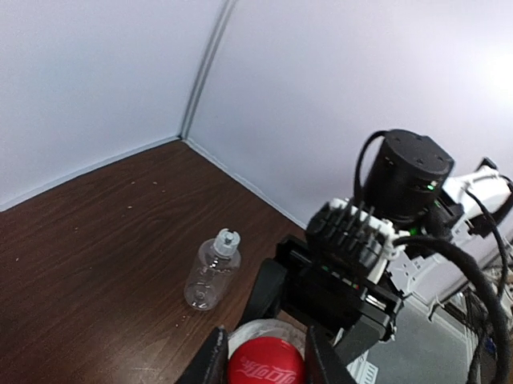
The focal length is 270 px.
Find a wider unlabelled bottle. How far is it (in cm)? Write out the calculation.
Location: (212, 272)
Edges: (194, 262), (233, 277)
Apparent size = √((233 − 194)² + (277 − 262)²) = 42 px
Real size ≈ 6.4 cm
Depth = focal length × real size / apparent size = 270 × 6.4 / 42 = 41.1 cm
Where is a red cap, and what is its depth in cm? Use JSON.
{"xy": [264, 365], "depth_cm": 8.1}
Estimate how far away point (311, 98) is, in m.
0.667
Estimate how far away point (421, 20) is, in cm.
45.6
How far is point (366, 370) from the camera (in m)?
0.475
